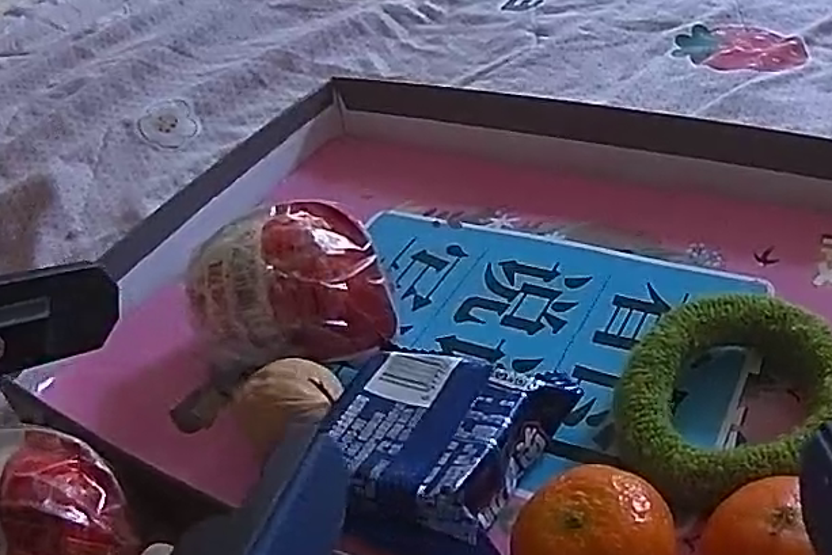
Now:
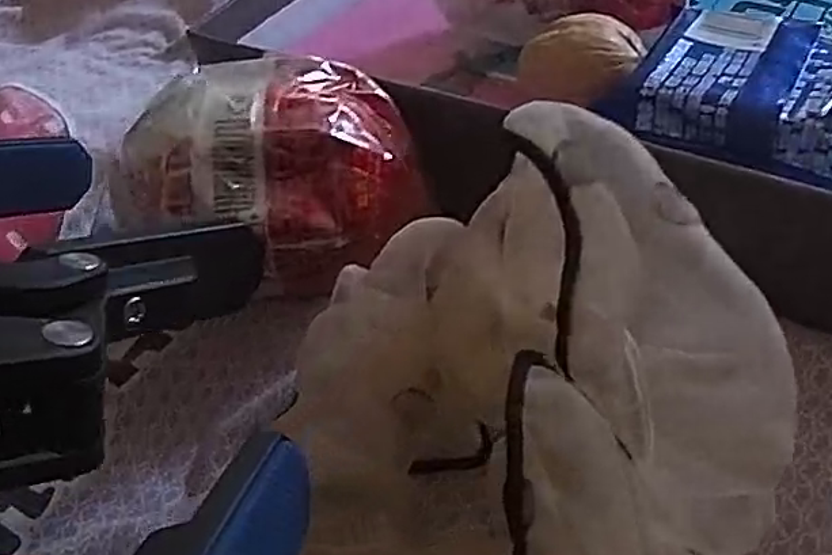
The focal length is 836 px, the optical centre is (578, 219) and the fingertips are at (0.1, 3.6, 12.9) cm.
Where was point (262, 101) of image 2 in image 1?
out of view
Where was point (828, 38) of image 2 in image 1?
[498, 381]
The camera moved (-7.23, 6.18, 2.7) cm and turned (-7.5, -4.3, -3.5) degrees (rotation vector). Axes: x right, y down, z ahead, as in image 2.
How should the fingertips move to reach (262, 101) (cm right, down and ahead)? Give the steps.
Same point in image 1: out of view, so can't triangulate
Estimated depth ≈ 16.5 cm
Right of the camera ≈ -6.6 cm
Down from the camera ≈ -2.5 cm
Offset = (right, down, depth) − fingertips = (-6.6, -2.5, 16.5) − (0.1, 3.6, 12.9) = (-6.7, -6.1, 3.6) cm
Is that point where the fingertips would close? no
